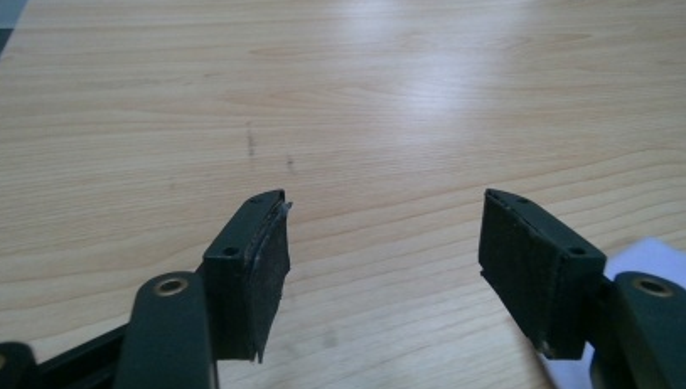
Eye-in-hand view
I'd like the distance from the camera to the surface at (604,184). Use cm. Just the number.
22.5
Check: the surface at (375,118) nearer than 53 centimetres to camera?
yep
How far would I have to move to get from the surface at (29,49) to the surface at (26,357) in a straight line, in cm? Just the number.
29.1
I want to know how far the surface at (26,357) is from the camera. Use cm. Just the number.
5.4
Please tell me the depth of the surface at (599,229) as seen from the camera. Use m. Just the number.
0.202
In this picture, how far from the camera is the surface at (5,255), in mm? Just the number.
160
